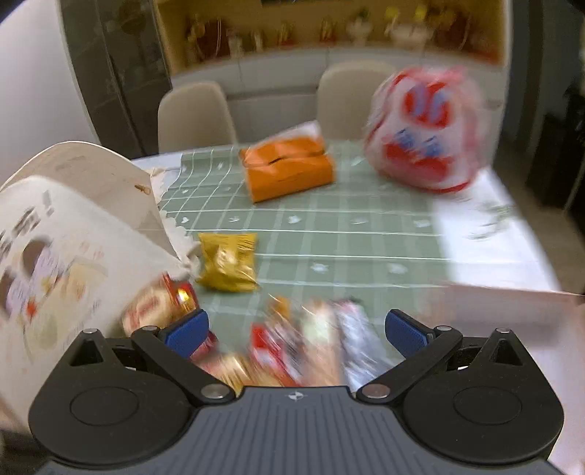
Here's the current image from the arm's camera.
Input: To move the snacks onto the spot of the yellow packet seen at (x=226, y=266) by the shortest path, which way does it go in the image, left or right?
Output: left
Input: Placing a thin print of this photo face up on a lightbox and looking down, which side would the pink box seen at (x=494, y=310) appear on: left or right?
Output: right
